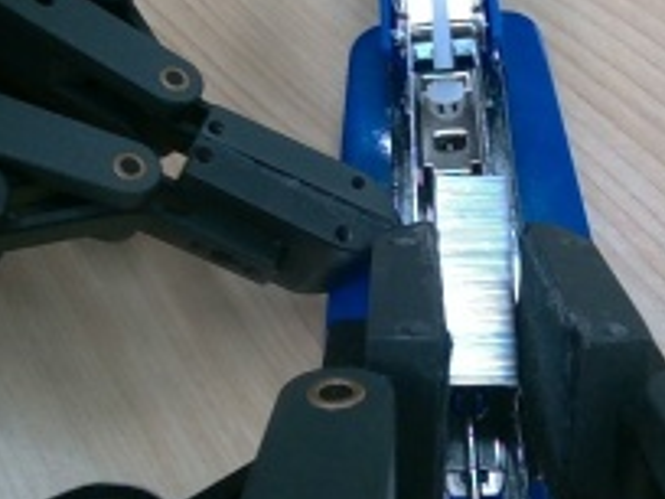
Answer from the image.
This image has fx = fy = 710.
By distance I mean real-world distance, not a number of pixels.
- direct distance the point at (125, 132)–the point at (418, 112): 5.4cm
- camera depth of the point at (519, 373): 9.1cm
- distance the point at (8, 236) to the point at (278, 112): 8.9cm
- the point at (8, 236) camera distance: 11.2cm
- the point at (519, 86) z-depth: 16.0cm
